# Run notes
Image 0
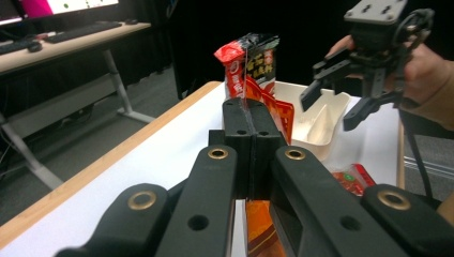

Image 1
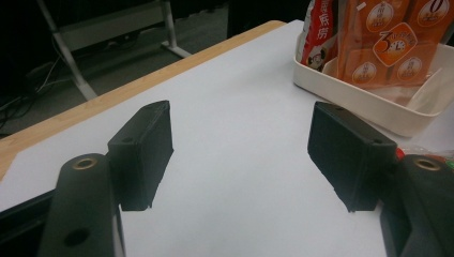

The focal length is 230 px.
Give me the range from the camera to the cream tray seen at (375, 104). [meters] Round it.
0.3
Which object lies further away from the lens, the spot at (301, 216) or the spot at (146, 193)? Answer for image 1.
spot at (301, 216)
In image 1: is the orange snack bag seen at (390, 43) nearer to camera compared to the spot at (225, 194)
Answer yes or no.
no
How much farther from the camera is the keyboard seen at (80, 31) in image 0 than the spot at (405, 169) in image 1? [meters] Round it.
1.3
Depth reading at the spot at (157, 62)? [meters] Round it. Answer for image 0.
2.7
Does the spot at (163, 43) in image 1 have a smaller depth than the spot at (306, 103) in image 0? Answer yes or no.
no
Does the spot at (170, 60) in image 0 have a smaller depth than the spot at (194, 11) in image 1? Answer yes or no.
no
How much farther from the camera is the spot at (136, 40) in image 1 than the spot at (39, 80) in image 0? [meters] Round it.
0.4
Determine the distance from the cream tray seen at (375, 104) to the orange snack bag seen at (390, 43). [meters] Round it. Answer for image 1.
0.1
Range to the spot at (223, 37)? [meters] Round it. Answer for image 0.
1.4
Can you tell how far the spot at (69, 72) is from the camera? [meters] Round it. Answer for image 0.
1.9
